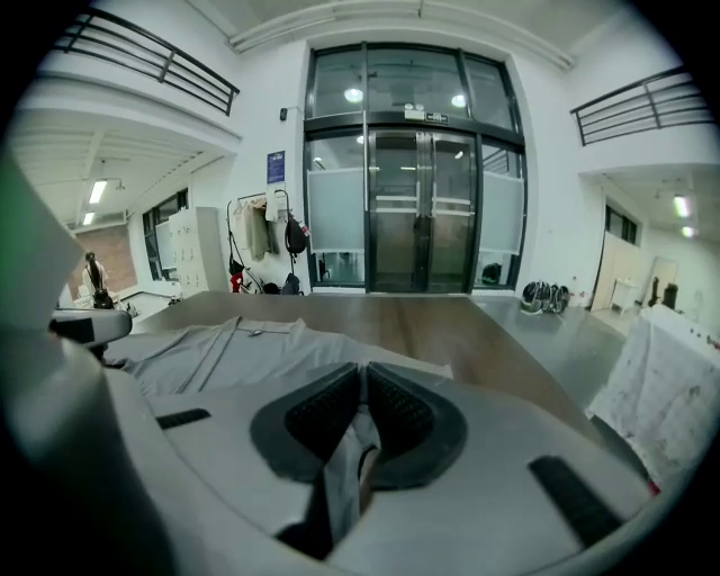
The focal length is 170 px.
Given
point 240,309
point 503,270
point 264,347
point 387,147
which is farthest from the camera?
point 503,270

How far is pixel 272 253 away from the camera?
2179 mm

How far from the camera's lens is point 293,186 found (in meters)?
1.963

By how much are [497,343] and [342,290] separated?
2405 millimetres

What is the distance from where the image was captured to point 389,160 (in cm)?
200.8

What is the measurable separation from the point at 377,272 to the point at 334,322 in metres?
2.154

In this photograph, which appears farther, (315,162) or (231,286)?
(231,286)

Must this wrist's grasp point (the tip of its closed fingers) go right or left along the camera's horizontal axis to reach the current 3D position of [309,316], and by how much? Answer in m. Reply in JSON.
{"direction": "left", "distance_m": 0.137}

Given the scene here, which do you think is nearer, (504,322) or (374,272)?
(504,322)

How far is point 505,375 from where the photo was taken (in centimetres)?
22.0

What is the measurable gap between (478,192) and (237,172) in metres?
3.521

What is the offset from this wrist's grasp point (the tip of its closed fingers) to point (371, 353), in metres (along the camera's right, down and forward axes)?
(0.023, 0.081, 0.193)

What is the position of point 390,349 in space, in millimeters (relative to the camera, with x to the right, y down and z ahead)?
(55, 133, 318)

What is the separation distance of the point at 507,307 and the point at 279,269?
3.335 metres

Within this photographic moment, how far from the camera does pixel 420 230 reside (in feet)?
7.419

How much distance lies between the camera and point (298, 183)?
2063 mm

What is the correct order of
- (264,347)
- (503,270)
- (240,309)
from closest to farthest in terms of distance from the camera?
(264,347) → (240,309) → (503,270)

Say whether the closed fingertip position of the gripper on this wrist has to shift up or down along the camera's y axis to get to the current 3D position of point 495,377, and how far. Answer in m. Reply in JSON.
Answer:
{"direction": "down", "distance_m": 0.109}

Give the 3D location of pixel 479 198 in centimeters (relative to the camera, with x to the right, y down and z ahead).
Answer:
(163.4, -116.7, 196.1)

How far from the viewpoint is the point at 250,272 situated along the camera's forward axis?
6.626 ft

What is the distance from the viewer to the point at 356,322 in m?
0.417

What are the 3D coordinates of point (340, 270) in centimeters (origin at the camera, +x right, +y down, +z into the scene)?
(-36.1, -17.9, 266.8)

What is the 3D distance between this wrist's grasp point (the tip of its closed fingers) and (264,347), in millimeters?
298

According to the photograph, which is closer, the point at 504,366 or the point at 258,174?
the point at 504,366

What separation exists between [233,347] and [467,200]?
2.778 meters

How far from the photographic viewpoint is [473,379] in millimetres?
227

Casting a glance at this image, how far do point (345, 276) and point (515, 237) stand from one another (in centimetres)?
280.7
